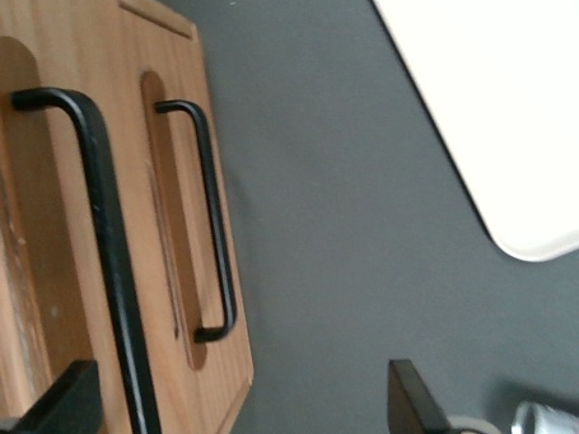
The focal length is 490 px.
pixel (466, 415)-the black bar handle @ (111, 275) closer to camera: the black bar handle @ (111, 275)
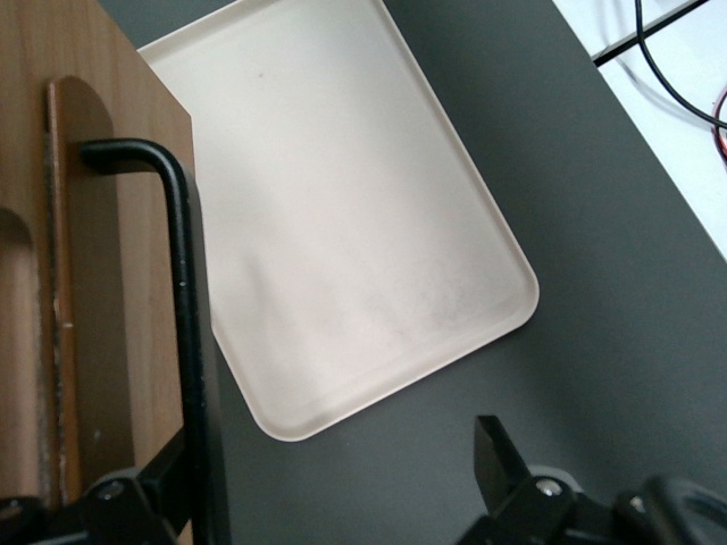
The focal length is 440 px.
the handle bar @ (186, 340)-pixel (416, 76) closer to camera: the handle bar @ (186, 340)
